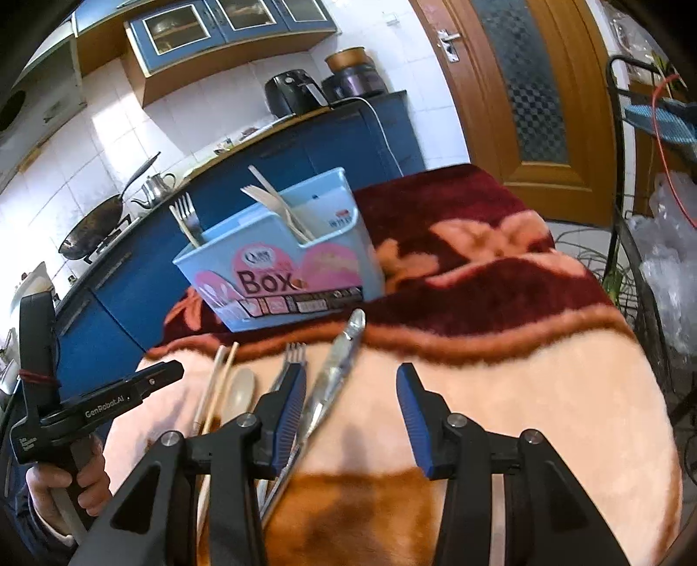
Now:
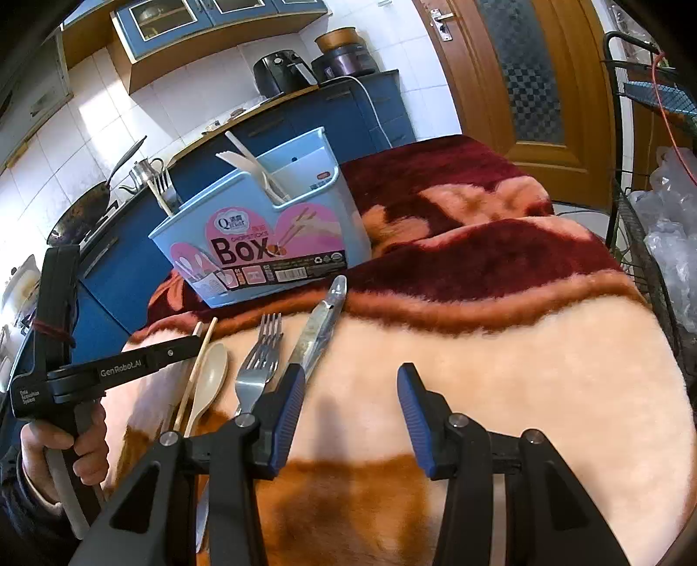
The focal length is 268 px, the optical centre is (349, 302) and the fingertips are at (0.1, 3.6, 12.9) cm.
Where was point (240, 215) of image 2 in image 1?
[266, 251]
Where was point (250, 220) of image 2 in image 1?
[276, 256]
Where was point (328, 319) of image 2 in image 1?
[348, 349]
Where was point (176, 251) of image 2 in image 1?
[201, 279]
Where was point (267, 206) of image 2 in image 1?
[292, 244]
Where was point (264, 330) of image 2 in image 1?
[288, 357]
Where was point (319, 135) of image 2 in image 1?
[339, 176]
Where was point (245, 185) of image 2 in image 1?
[273, 225]
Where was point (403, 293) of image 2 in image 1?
[415, 327]
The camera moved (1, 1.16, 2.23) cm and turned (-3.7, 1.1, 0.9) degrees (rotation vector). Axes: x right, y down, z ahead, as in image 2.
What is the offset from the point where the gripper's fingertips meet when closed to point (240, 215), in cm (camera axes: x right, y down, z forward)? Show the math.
In image 1: (266, 251)
Lens distortion: too large to triangulate
Depth by eye ≈ 18.1 cm
Right of the camera ≈ -8.2 cm
Down from the camera ≈ -6.5 cm
Offset = (right, down, depth) - fingertips = (-8.2, -6.5, 18.1) - (0.1, 3.6, 12.9) = (-8.3, -10.1, 5.2) cm
Between the fingers? no
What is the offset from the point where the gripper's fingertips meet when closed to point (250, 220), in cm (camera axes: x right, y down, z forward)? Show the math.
In image 1: (276, 256)
Lens distortion: too large to triangulate
Depth by eye ≈ 18.5 cm
Right of the camera ≈ -7.5 cm
Down from the camera ≈ -6.2 cm
Offset = (right, down, depth) - fingertips = (-7.5, -6.2, 18.5) - (0.1, 3.6, 12.9) = (-7.6, -9.8, 5.6) cm
Between the fingers? no
